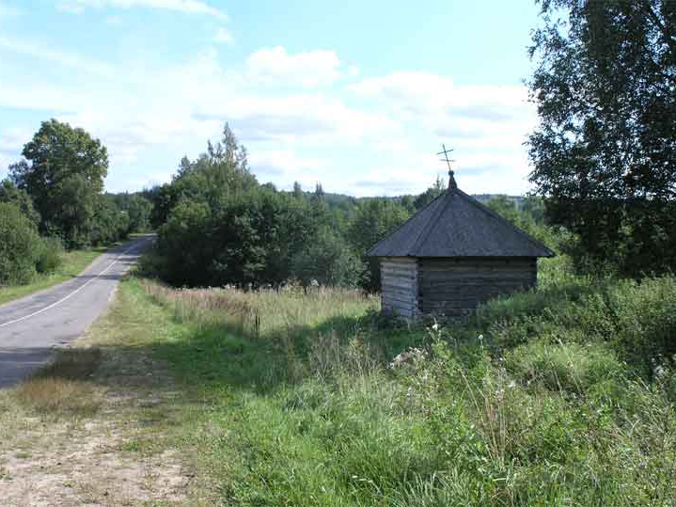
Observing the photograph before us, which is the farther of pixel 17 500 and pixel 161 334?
pixel 161 334

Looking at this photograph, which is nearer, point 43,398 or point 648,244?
point 43,398

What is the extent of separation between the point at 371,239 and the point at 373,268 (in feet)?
44.4

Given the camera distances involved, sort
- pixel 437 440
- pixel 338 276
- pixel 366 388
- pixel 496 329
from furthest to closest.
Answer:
1. pixel 338 276
2. pixel 496 329
3. pixel 366 388
4. pixel 437 440

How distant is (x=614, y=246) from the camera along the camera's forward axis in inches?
618

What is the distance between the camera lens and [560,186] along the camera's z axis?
1582cm

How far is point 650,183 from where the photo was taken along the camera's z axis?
14.6 meters

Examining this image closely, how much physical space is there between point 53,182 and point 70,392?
2844 inches

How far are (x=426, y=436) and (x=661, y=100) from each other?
11726 mm

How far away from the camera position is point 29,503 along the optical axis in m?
4.96

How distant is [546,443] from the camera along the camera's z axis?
15.2 feet

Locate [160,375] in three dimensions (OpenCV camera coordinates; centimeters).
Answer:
(-326, 224, 1114)

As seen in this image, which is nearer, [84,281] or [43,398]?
[43,398]

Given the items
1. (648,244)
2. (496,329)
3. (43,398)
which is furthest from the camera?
(648,244)

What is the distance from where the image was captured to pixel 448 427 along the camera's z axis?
15.1 ft

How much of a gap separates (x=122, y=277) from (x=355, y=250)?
21.2 metres

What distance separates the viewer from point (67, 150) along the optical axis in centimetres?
7360

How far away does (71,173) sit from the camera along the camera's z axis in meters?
74.8

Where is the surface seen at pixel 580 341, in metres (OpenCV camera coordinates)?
(3.67, 1.34, 9.27)

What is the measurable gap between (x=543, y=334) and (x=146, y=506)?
690 cm

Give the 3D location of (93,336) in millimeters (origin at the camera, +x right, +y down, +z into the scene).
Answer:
(-6932, 2347, 17222)

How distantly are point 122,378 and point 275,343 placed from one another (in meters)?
3.78

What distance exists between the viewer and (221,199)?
53446 mm
